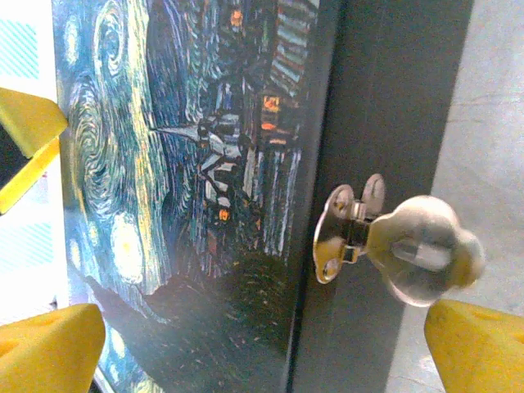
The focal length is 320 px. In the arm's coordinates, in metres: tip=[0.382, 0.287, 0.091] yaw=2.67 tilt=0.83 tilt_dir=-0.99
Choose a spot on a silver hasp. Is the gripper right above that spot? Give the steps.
Silver hasp: pixel (340, 229)
Spot straight below the gripper: (263, 318)
Offset right in the image ≈ 0.023 m
Offset up in the image ≈ 0.029 m
Image right, in the arm's axes = (cos(yaw), sin(yaw)) = (cos(2.67), sin(2.67)) = (-0.891, 0.454)
Image up, in the arm's axes = (-sin(yaw), cos(yaw)) = (-0.454, -0.891)
Move = offset right × image right + offset up × image up = 0.023 × (-0.891, 0.454) + 0.029 × (-0.454, -0.891) = (-0.034, -0.015) m
New position = tip + move = (0.382, 0.287) + (-0.034, -0.015) = (0.348, 0.272) m
Length of the move = √((-0.034)² + (-0.015)²) = 0.037 m
Lined up (within 0.02 m)? 0.037 ≥ 0.02, so no
